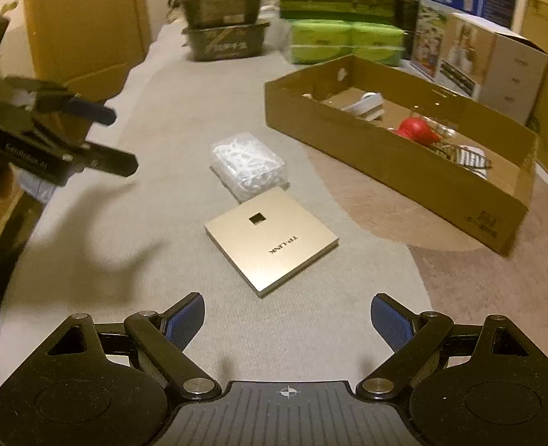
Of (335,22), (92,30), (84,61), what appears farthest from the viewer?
(84,61)

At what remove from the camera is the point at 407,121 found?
1.103 ft

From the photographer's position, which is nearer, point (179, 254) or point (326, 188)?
point (179, 254)

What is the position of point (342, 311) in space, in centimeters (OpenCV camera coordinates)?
(5.1, 6.6, 21.8)

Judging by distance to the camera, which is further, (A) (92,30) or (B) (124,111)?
(A) (92,30)

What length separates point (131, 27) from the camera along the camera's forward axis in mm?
1374

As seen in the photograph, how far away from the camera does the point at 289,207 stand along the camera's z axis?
0.279 m

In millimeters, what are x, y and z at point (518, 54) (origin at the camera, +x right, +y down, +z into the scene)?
(342, -241, 277)

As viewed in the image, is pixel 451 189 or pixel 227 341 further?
pixel 451 189

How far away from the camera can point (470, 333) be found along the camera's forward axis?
0.245 feet

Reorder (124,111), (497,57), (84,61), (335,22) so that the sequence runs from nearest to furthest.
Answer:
1. (497,57)
2. (124,111)
3. (335,22)
4. (84,61)

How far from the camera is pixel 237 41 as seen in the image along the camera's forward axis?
59.5cm

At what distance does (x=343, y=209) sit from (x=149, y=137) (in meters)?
0.285

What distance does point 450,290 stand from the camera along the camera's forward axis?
0.224 metres

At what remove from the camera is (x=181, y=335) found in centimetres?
10.4

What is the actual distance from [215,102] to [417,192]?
338mm

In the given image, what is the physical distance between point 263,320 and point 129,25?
1873 millimetres

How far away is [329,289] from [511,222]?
18.1 cm

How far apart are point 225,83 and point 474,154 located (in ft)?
1.420

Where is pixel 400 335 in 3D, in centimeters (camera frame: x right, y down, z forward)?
(4.5, 4.0, 9.7)

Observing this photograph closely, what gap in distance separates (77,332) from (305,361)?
15.8 cm

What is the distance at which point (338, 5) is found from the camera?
1.757 ft

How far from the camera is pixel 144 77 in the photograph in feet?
1.911
